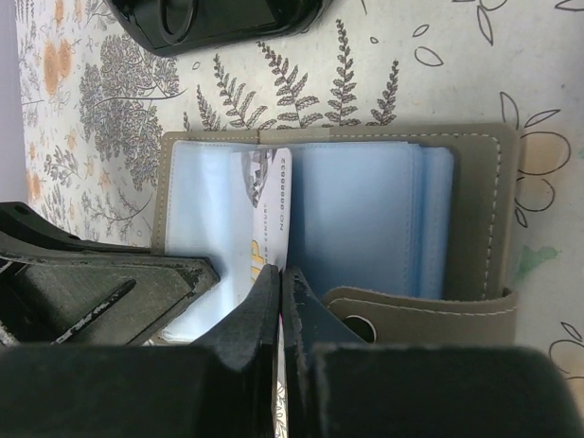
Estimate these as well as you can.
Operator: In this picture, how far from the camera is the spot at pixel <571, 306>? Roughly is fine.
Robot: ~10 cm
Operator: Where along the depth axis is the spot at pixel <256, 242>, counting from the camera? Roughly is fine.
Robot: ~15 cm
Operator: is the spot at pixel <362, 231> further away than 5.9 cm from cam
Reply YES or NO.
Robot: YES
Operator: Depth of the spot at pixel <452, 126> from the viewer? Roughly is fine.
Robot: ~12 cm
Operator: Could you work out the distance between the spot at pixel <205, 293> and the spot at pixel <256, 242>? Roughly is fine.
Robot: ~4 cm
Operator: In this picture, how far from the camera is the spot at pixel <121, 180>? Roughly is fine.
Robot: ~28 cm
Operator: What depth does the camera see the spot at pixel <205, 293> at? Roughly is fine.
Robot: ~18 cm
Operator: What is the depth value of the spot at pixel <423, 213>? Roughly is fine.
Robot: ~12 cm
